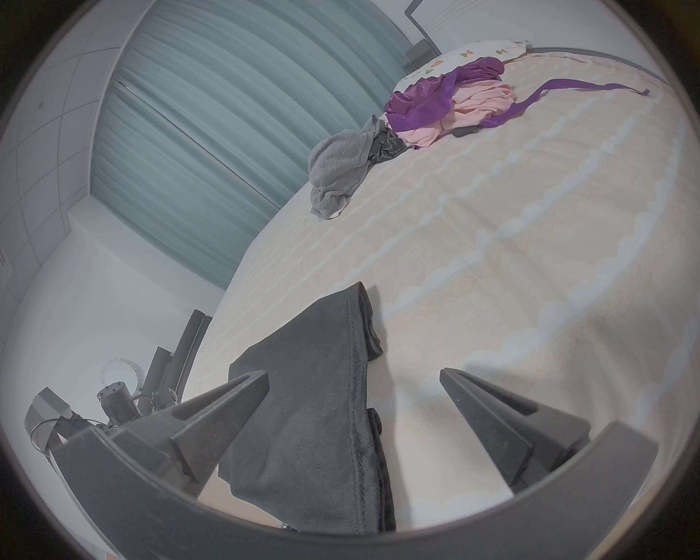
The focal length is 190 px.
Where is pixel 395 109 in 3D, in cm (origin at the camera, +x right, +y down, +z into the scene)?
(9.3, -34.7, 29.5)

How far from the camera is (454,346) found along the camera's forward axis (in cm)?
11.3

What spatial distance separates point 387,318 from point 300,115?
1.609m

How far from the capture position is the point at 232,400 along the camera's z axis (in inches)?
2.39

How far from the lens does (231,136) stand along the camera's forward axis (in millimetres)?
1128

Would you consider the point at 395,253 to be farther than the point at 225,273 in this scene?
No

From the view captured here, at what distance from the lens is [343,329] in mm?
157

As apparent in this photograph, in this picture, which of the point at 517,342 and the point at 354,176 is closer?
the point at 517,342

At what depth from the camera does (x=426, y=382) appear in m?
0.112

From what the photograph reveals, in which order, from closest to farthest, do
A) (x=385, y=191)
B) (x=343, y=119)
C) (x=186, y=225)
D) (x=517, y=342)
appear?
(x=517, y=342)
(x=385, y=191)
(x=343, y=119)
(x=186, y=225)

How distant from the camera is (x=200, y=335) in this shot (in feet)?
6.370

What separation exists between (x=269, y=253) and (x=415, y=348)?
657 millimetres

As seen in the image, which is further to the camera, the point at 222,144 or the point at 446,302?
the point at 222,144

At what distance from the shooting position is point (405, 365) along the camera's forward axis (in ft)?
0.425

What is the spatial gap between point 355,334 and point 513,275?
0.411ft

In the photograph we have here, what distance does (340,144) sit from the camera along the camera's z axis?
38.5 centimetres

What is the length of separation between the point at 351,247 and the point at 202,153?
1.883 meters

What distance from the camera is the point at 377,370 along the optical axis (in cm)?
14.3

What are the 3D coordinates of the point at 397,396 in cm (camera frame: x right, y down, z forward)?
(3.4, 8.3, 12.0)

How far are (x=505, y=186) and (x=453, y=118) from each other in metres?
0.195

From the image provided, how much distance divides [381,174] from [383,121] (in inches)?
7.26

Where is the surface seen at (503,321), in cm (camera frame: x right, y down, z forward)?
(9.7, 2.6, 9.7)

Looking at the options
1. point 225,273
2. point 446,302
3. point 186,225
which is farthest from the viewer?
point 225,273
